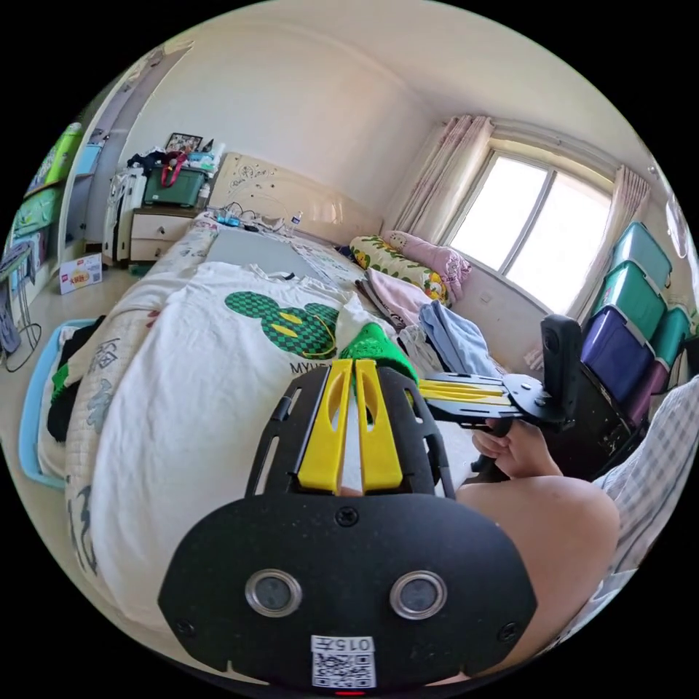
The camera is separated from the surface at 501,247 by 156 cm.
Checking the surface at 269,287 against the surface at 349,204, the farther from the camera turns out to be the surface at 349,204.
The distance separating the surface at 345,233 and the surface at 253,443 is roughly 256 cm.
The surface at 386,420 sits 8 cm from the camera.
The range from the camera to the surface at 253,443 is 19 cm.
